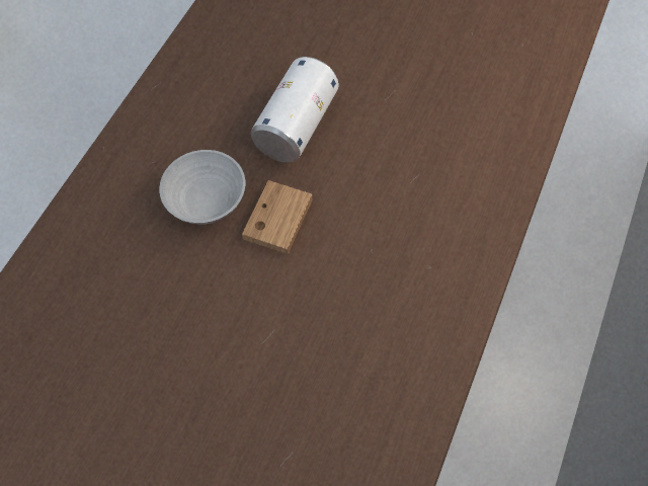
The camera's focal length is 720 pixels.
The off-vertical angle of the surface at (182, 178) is 41°.
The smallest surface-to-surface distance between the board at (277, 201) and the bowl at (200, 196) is 2 cm.
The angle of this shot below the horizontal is 62°.
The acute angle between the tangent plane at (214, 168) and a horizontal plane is 50°.
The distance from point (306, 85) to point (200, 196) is 18 cm.
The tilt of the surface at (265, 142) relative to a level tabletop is 90°.
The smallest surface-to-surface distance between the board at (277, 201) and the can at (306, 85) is 3 cm.
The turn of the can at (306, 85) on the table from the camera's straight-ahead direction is 26°.
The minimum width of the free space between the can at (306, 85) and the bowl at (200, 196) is 4 cm.
